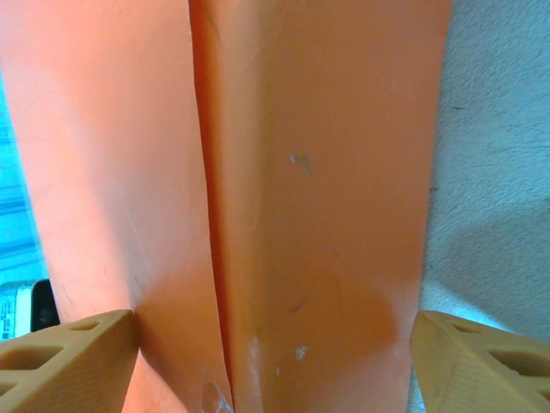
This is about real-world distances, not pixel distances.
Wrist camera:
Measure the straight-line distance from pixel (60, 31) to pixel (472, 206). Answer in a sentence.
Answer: My estimate is 12.2cm.
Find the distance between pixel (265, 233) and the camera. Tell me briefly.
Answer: Somewhere near 6.4cm.
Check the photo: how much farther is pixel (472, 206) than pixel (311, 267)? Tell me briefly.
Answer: 2.2cm farther.
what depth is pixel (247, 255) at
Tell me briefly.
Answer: Looks like 6.5cm.
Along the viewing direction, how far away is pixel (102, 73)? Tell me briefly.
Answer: About 8.0cm.
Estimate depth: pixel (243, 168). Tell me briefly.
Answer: Roughly 6.1cm from the viewpoint.
